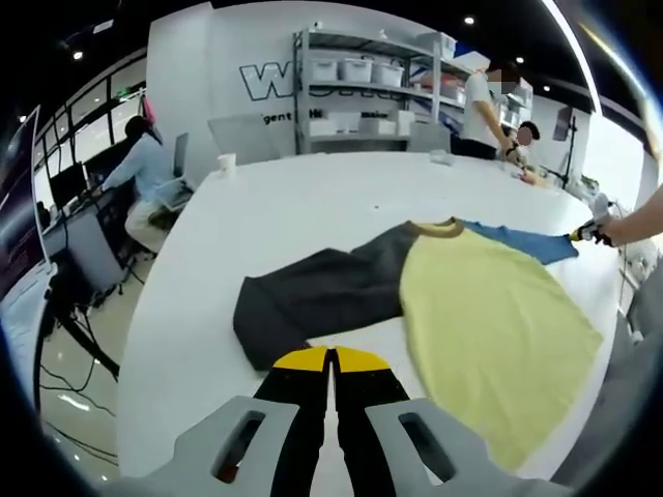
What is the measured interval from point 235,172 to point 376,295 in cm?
73.1

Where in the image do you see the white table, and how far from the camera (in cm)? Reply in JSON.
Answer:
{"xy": [300, 212], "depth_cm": 45.9}

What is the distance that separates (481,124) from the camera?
1086 mm

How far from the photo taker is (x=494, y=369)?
0.549 ft

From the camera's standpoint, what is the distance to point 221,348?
0.20 meters

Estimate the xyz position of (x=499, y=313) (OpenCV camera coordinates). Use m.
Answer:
(0.223, 0.089, 0.229)

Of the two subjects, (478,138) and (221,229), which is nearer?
(221,229)

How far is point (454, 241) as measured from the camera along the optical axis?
359 millimetres

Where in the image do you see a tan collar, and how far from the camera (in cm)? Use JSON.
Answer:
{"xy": [434, 228], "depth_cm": 39.0}

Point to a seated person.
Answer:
(144, 171)

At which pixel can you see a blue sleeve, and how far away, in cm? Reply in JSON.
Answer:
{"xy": [518, 242], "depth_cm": 36.0}

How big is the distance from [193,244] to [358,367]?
407 mm

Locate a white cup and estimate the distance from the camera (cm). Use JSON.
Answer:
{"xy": [226, 162], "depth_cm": 67.8}

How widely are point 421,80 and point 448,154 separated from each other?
2317mm

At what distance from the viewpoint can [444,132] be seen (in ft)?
6.06

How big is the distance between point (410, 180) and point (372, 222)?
325 mm

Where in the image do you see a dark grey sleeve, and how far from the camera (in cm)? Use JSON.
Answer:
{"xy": [316, 301], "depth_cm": 25.3}

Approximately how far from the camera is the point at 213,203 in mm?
525

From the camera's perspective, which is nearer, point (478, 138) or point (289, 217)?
point (289, 217)

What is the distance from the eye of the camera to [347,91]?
7.098 feet

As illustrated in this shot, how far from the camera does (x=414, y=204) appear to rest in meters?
0.50

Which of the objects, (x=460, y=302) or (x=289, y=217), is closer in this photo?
(x=460, y=302)

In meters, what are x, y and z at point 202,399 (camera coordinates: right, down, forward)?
(-0.133, 0.151, 0.151)
